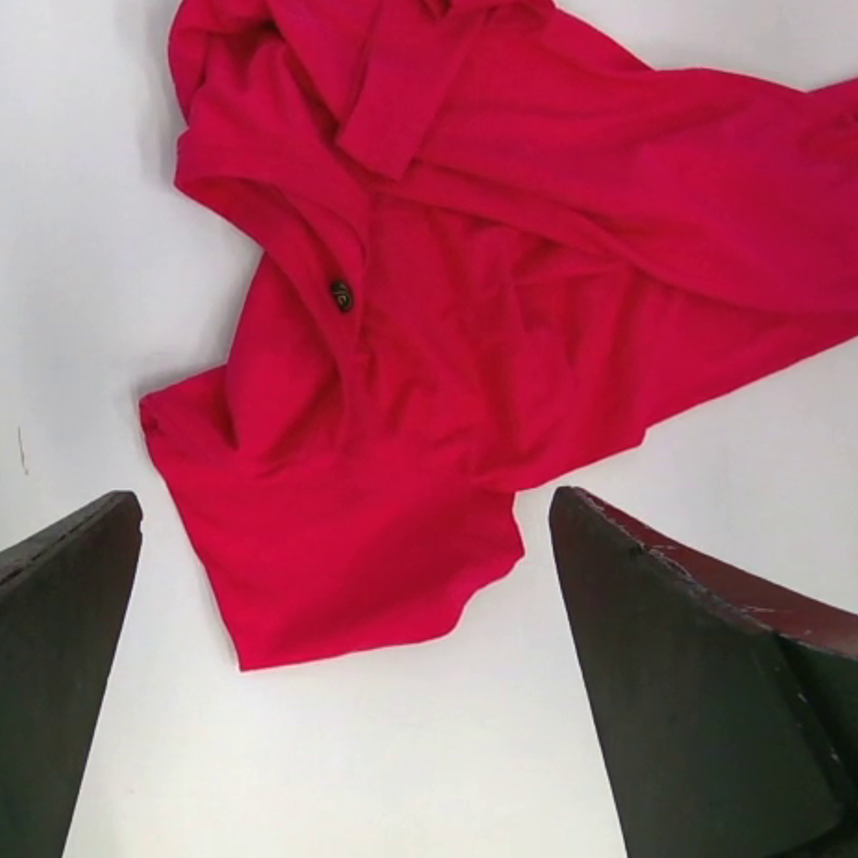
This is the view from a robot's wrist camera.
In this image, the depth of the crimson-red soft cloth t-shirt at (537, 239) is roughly 41 centimetres.
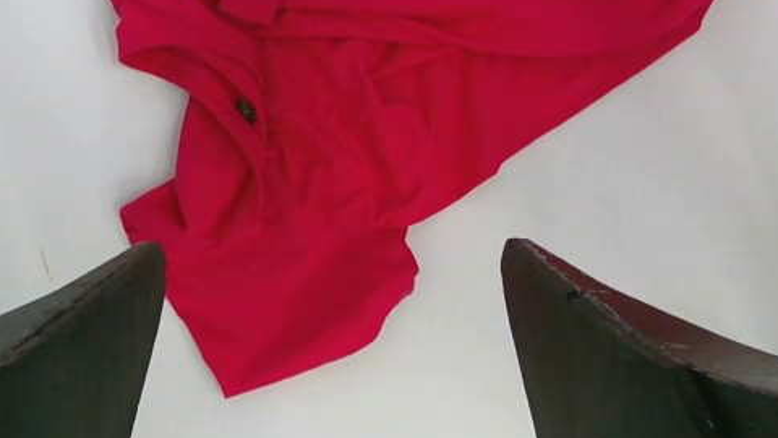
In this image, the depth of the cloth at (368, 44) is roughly 49 centimetres.
